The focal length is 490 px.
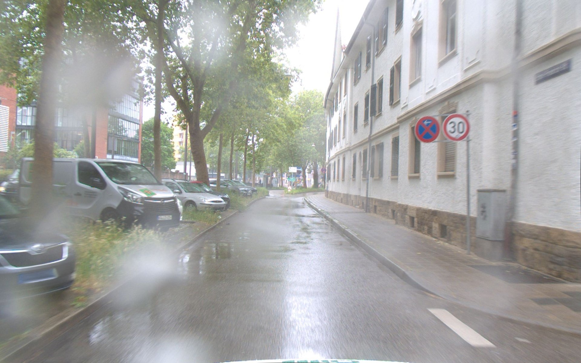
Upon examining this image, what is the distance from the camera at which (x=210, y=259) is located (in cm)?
915

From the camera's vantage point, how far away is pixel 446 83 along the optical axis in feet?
42.7

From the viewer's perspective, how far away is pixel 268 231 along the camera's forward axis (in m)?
14.7

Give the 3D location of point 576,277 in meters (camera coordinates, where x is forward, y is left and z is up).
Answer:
(7.45, -4.29, -1.43)

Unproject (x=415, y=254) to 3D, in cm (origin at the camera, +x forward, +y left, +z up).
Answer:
(930, -229, -139)

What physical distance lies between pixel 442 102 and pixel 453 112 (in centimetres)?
53

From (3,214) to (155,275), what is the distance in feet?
12.6

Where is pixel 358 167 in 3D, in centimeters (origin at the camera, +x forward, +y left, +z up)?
(3032, -390, 63)

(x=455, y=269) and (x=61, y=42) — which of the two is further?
(x=61, y=42)

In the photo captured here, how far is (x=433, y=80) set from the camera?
47.5 feet

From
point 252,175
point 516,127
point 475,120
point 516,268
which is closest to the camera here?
point 516,268

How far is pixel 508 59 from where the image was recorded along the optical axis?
1032 centimetres

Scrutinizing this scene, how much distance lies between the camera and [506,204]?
32.3 ft

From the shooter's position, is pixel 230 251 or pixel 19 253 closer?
pixel 19 253

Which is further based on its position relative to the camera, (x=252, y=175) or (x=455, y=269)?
(x=252, y=175)

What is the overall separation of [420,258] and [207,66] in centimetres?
1801

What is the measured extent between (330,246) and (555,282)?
5.31 metres

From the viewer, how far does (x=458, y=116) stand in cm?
1071

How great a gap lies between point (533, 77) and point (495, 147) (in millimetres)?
1795

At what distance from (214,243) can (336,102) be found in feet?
111

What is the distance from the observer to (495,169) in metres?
10.6

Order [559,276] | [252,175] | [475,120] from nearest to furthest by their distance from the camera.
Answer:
[559,276] < [475,120] < [252,175]

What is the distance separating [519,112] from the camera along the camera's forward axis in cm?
962
